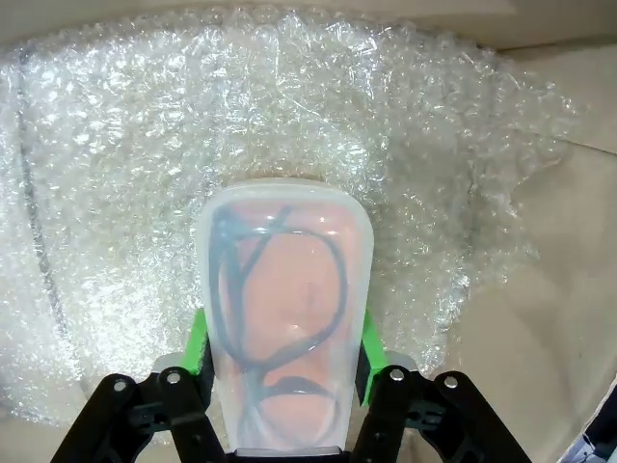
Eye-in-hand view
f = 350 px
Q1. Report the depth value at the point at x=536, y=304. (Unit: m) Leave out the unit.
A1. 0.113

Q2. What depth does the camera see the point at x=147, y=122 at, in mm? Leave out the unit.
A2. 121

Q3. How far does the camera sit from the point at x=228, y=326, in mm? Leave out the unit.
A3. 121

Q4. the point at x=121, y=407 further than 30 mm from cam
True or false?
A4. True

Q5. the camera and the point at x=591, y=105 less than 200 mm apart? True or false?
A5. True

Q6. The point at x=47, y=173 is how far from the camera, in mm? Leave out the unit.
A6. 121

